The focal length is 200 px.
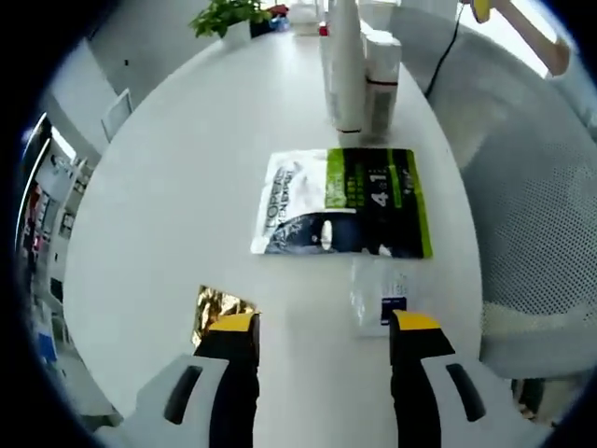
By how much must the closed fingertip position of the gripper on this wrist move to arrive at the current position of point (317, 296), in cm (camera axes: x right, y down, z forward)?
(0.3, 0.3, 2.7)

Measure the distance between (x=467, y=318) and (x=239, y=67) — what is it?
0.672 metres

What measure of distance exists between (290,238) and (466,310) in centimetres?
17.4

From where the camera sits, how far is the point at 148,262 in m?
0.182

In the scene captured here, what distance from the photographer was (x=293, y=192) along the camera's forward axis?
186mm

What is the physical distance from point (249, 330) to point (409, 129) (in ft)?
0.863

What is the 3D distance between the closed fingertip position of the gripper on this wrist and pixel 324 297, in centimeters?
2.8

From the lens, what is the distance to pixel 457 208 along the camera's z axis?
16.4 cm

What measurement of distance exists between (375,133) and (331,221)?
107 millimetres

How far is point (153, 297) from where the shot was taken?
0.539 ft

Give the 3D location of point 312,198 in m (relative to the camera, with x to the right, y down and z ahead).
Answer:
(-0.004, -0.029, 0.180)

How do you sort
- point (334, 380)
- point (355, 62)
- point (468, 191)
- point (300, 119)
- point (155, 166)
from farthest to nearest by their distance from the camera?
point (155, 166)
point (300, 119)
point (468, 191)
point (334, 380)
point (355, 62)

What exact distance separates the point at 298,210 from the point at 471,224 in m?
0.176

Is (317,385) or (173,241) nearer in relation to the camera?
(317,385)

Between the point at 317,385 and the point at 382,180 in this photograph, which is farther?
the point at 382,180

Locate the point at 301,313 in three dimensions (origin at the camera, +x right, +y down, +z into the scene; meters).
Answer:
(-0.012, 0.067, 0.148)

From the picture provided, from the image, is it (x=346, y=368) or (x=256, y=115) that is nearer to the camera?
(x=346, y=368)

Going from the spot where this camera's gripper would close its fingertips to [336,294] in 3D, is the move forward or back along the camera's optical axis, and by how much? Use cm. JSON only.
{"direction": "forward", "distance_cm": 2.6}

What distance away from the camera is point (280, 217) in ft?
0.585

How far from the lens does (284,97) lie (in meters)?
0.260

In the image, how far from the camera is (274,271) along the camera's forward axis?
163 mm

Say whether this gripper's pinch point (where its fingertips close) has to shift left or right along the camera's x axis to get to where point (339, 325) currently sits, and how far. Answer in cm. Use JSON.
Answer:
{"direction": "right", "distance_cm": 2.0}

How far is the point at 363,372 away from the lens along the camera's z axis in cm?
12.3

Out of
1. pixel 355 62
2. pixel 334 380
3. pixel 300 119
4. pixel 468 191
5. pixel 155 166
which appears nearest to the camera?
pixel 355 62

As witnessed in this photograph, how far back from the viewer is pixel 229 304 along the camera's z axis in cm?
15.6

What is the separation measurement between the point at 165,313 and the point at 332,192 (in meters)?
0.223

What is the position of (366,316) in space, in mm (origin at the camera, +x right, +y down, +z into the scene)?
(38, 68, 141)
